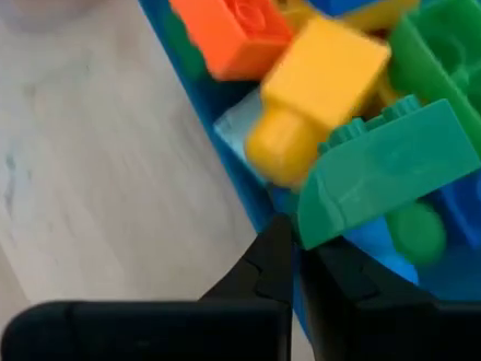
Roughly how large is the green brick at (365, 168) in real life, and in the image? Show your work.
Real size ≈ 4.2 cm
Opposite edges: (298, 200), (460, 125)
Size in pixels = √((460 - 298)² + (200 - 125)²) = 179 px
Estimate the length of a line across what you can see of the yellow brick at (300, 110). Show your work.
Real size ≈ 5.9 cm
Opposite edges: (258, 169), (358, 33)
Size in pixels = √((358 - 258)² + (169 - 33)²) = 169 px
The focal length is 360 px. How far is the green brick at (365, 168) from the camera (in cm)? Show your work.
Distance = focal length × real size / size in pixels = 360 × 4.2 / 179 = 8.4 cm
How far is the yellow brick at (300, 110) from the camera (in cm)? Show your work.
Distance = focal length × real size / size in pixels = 360 × 5.9 / 169 = 12.6 cm
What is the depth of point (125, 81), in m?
0.206
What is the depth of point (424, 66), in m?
0.127
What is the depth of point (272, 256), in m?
0.074
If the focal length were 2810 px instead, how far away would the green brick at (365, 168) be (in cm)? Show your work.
Distance = focal length × real size / size in pixels = 2810 × 4.2 / 179 = 65.9 cm
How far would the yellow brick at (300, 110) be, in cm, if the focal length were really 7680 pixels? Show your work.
Distance = focal length × real size / size in pixels = 7680 × 5.9 / 169 = 268.1 cm
